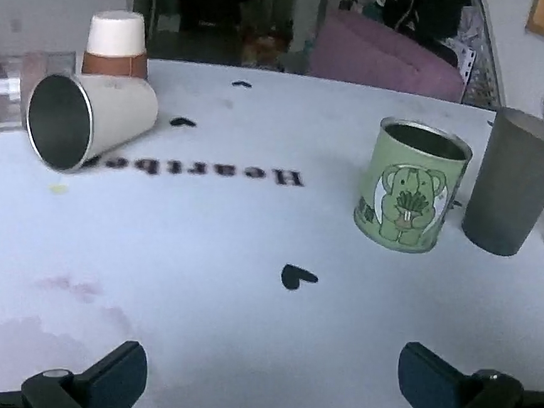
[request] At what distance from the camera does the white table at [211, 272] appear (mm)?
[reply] 288mm.
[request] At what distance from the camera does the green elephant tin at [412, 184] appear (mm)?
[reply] 314mm.
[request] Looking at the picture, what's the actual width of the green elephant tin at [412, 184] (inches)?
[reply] 2.7in.
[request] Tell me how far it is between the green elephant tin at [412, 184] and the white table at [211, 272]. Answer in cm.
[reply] 14.9cm.
